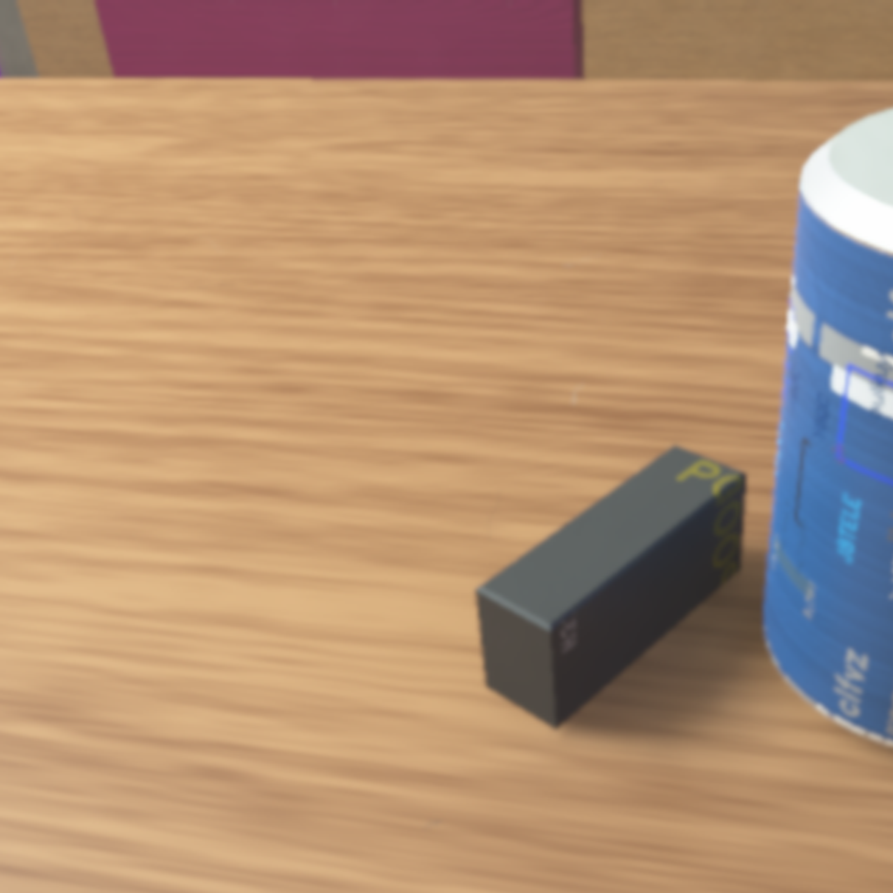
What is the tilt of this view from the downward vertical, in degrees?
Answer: 58
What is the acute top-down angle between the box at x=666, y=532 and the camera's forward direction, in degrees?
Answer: 49
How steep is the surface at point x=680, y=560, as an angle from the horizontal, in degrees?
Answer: 90
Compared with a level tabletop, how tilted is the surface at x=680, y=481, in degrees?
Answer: 0
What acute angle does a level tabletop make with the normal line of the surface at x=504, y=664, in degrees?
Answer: 0
